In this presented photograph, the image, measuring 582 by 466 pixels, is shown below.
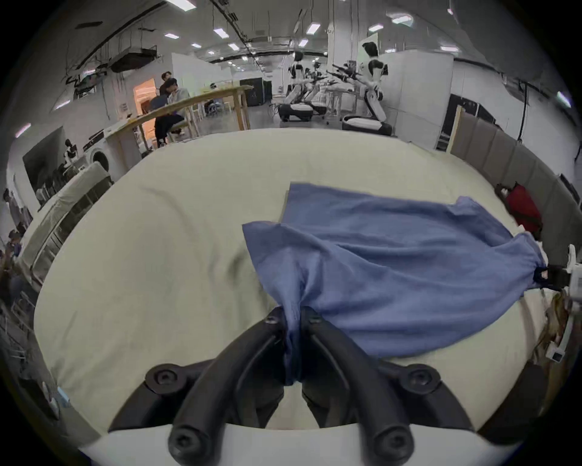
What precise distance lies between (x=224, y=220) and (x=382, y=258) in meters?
0.250

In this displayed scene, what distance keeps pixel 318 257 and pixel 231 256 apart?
0.119 m

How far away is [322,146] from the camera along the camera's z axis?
0.558m

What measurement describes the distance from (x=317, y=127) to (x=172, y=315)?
3324 millimetres

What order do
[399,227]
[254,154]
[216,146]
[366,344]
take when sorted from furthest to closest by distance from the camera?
[216,146] > [254,154] > [399,227] > [366,344]

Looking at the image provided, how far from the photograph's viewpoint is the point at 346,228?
0.809ft

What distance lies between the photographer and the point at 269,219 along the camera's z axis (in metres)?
0.280

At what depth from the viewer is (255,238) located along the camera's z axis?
20.7 centimetres

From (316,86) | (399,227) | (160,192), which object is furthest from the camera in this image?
(316,86)

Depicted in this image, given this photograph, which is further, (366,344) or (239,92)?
(239,92)

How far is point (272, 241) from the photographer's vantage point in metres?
0.202

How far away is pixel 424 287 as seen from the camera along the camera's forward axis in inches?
6.39

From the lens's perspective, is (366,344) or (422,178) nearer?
(366,344)

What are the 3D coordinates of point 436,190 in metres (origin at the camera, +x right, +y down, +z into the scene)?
(0.429, -0.129, 0.381)

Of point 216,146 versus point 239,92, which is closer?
point 216,146

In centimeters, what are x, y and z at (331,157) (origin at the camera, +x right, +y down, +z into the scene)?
(12.1, -23.0, 48.0)

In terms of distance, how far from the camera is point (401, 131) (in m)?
2.315

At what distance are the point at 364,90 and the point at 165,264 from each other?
2701 mm

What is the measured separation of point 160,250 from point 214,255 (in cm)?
10.7

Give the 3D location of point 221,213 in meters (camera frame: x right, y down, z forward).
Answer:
(-0.125, -0.036, 0.293)

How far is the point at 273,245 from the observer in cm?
20.0

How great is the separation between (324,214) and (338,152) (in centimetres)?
36.0

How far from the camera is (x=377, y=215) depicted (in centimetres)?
27.0
